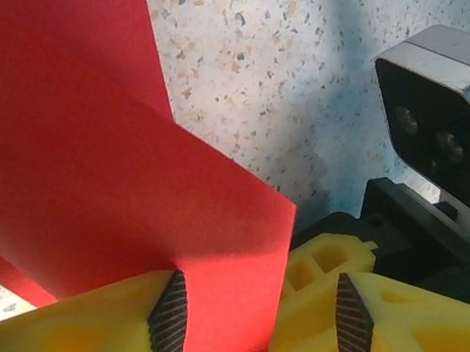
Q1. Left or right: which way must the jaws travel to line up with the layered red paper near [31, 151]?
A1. left

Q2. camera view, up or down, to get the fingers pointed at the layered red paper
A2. up

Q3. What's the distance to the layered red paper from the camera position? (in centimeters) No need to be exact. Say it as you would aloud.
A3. eight centimetres

